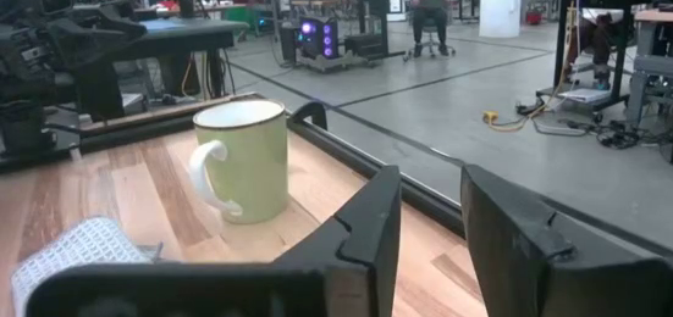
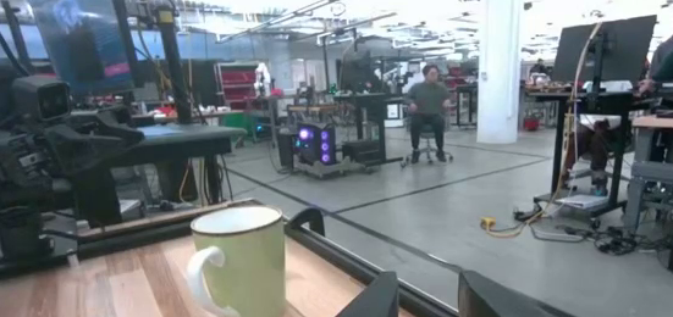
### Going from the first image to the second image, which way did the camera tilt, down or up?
up

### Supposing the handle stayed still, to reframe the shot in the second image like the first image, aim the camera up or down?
down

